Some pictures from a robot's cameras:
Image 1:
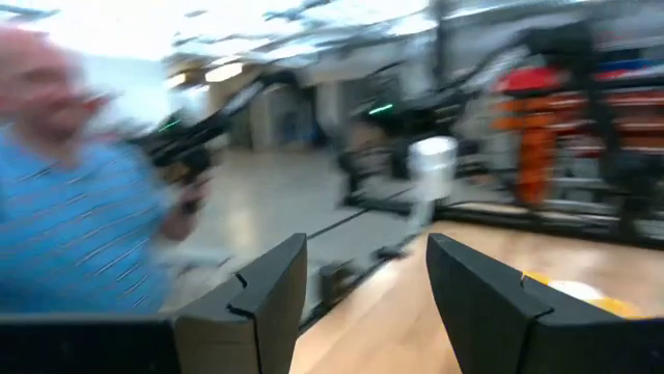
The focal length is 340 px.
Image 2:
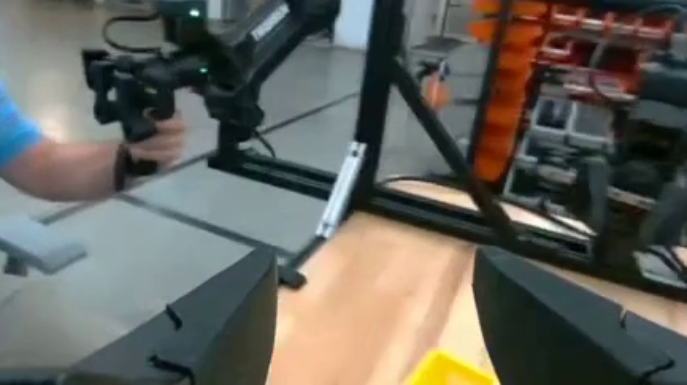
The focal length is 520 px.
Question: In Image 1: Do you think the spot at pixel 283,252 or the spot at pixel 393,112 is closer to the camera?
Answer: Between the spot at pixel 283,252 and the spot at pixel 393,112, the one that comes first in depth is the spot at pixel 283,252.

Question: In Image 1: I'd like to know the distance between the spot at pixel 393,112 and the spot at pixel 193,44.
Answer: The spot at pixel 393,112 and the spot at pixel 193,44 are 487.4 centimeters apart.

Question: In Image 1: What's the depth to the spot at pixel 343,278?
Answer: The spot at pixel 343,278 is at a depth of 48.3 centimeters.

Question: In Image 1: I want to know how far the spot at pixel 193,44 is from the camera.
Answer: The spot at pixel 193,44 appears at a camera distance of 458.2 centimeters.

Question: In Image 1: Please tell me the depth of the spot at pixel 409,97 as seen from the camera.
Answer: The spot at pixel 409,97 appears at a camera distance of 53.7 centimeters.

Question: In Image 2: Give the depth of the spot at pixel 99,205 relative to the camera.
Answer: The camera sees the spot at pixel 99,205 at a depth of 246.1 centimeters.

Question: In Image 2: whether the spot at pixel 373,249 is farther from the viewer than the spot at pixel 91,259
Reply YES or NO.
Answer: NO

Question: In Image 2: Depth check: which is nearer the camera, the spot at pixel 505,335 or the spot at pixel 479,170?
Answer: Of the spot at pixel 505,335 and the spot at pixel 479,170, the camera is closer to the spot at pixel 505,335.

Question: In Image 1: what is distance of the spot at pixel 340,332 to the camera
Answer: The depth of the spot at pixel 340,332 is 41.4 centimeters.

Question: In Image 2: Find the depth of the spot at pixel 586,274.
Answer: Measured from the camera, the spot at pixel 586,274 is 69.4 centimeters away.

